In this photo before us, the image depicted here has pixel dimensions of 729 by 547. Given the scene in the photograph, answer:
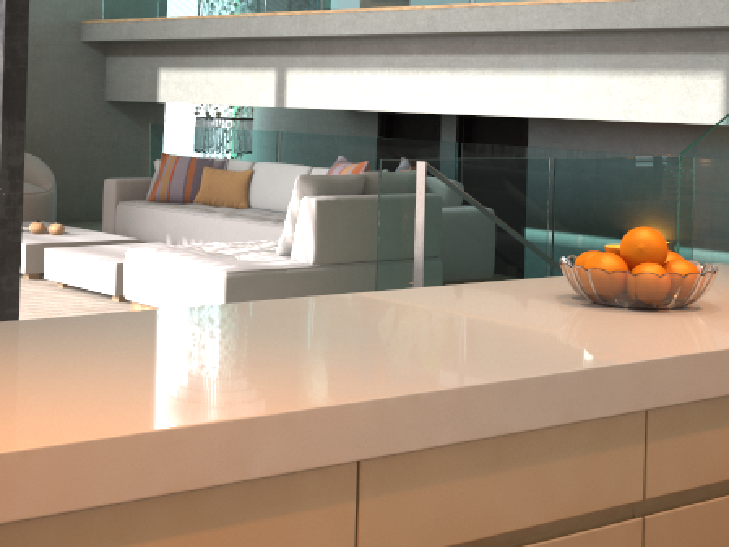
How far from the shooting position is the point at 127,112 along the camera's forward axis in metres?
14.2

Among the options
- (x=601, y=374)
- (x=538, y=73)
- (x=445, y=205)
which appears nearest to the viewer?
(x=601, y=374)

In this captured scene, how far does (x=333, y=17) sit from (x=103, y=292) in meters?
3.17

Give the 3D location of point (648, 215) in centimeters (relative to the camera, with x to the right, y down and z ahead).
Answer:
(178, -38, 915)

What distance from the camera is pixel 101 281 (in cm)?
889

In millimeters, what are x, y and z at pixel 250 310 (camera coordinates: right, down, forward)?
(-212, 68, 2700)

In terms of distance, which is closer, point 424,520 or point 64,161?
point 424,520

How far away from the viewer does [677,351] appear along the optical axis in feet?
8.00

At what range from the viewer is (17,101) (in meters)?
6.37

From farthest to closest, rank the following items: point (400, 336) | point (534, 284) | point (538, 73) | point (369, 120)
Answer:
1. point (369, 120)
2. point (538, 73)
3. point (534, 284)
4. point (400, 336)

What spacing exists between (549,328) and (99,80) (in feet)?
38.8

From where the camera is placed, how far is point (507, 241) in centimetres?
833

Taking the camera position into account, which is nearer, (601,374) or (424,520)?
(424,520)

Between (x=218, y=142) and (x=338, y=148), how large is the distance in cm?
175

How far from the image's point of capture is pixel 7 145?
637cm

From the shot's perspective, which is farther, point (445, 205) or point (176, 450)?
point (445, 205)

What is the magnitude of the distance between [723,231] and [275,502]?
4479mm

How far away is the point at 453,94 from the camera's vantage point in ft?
33.9

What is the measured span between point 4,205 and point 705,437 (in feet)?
14.8

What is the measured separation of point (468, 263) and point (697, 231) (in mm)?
2328

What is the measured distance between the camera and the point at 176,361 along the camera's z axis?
2.18 meters

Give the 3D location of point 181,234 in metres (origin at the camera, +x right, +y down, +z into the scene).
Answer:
(-1.39, -0.29, 10.90)

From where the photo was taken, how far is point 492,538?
7.26ft
